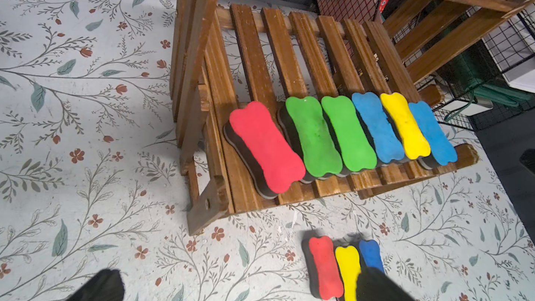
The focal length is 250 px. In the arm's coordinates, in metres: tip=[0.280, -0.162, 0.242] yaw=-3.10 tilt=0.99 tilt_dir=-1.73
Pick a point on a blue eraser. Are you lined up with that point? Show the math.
Blue eraser: pixel (368, 104)
Where the gripper would land if lowered straight down: (177, 281)
Gap right in the image ≈ 0.155 m
Gap up in the image ≈ 0.146 m
Image right, in the arm's axes = (cos(yaw), sin(yaw)) = (cos(-3.10), sin(-3.10)) = (-0.999, -0.042)
Image up, in the arm's axes = (-sin(yaw), cos(yaw)) = (0.042, -0.999)
Move = gap right × image right + gap up × image up = 0.155 × (-0.999, -0.042) + 0.146 × (0.042, -0.999) = (-0.149, -0.152) m
New position = tip + move = (0.280, -0.162) + (-0.149, -0.152) = (0.131, -0.314) m
Distance to move = √((-0.149)² + (-0.152)²) = 0.213 m
Lined up (within 0.02 m)? 0.213 ≥ 0.02, so no
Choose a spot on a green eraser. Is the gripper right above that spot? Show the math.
Green eraser: pixel (355, 149)
Where the gripper would land if lowered straight down: (177, 281)
Gap right in the image ≈ 0.128 m
Gap up in the image ≈ 0.097 m
Image right, in the arm's axes = (cos(yaw), sin(yaw)) = (cos(-3.10), sin(-3.10)) = (-0.999, -0.042)
Image up, in the arm's axes = (-sin(yaw), cos(yaw)) = (0.042, -0.999)
Move = gap right × image right + gap up × image up = 0.128 × (-0.999, -0.042) + 0.097 × (0.042, -0.999) = (-0.124, -0.102) m
New position = tip + move = (0.280, -0.162) + (-0.124, -0.102) = (0.156, -0.264) m
Distance to move = √((-0.124)² + (-0.102)²) = 0.161 m
Lined up (within 0.02 m)? 0.161 ≥ 0.02, so no
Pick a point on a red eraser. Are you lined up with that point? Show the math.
Red eraser: pixel (281, 164)
Where the gripper would land if lowered straight down: (177, 281)
Gap right in the image ≈ 0.054 m
Gap up in the image ≈ 0.074 m
Image right, in the arm's axes = (cos(yaw), sin(yaw)) = (cos(-3.10), sin(-3.10)) = (-0.999, -0.042)
Image up, in the arm's axes = (-sin(yaw), cos(yaw)) = (0.042, -0.999)
Move = gap right × image right + gap up × image up = 0.054 × (-0.999, -0.042) + 0.074 × (0.042, -0.999) = (-0.051, -0.076) m
New position = tip + move = (0.280, -0.162) + (-0.051, -0.076) = (0.229, -0.238) m
Distance to move = √((-0.051)² + (-0.076)²) = 0.092 m
Lined up (within 0.02 m)? 0.092 ≥ 0.02, so no
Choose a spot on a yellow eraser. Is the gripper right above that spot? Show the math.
Yellow eraser: pixel (417, 147)
Where the gripper would land if lowered straight down: (177, 281)
Gap right in the image ≈ 0.208 m
Gap up in the image ≈ 0.110 m
Image right, in the arm's axes = (cos(yaw), sin(yaw)) = (cos(-3.10), sin(-3.10)) = (-0.999, -0.042)
Image up, in the arm's axes = (-sin(yaw), cos(yaw)) = (0.042, -0.999)
Move = gap right × image right + gap up × image up = 0.208 × (-0.999, -0.042) + 0.110 × (0.042, -0.999) = (-0.203, -0.119) m
New position = tip + move = (0.280, -0.162) + (-0.203, -0.119) = (0.077, -0.281) m
Distance to move = √((-0.203)² + (-0.119)²) = 0.235 m
Lined up (within 0.02 m)? 0.235 ≥ 0.02, so no
